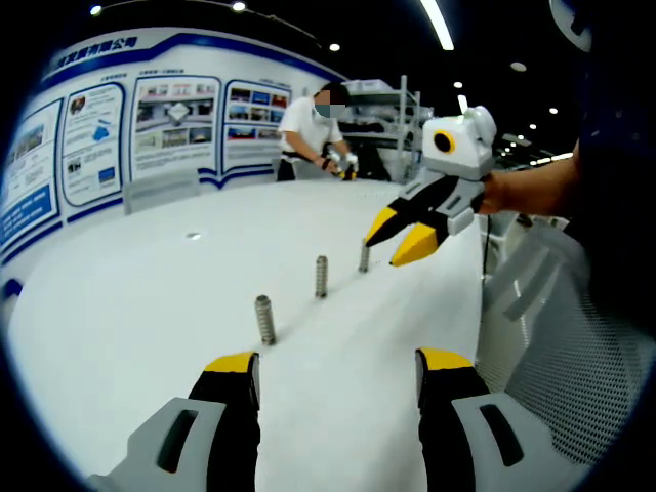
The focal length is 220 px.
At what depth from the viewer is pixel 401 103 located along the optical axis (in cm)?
169.9

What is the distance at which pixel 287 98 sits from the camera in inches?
90.39

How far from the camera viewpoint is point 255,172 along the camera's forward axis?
7.872 ft

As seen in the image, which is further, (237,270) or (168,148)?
(168,148)

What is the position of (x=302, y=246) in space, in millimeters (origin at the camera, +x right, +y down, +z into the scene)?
(-61, -11, 438)

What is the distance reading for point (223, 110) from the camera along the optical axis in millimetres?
1735

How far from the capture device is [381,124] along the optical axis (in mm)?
2054

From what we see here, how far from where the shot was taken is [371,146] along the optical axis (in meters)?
2.297

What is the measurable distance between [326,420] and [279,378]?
5.9cm

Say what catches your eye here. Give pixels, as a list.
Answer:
- blue-trimmed wall (134, 62)

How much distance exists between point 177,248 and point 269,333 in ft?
1.133

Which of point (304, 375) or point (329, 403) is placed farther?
point (304, 375)

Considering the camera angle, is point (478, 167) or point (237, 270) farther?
point (237, 270)

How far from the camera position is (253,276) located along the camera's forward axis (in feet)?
1.066

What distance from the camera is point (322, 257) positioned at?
267 millimetres

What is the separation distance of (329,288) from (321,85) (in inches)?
137.51

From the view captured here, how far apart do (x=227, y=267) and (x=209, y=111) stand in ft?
7.307

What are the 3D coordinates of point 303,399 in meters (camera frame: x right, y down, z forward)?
(-0.025, 0.126, 0.154)
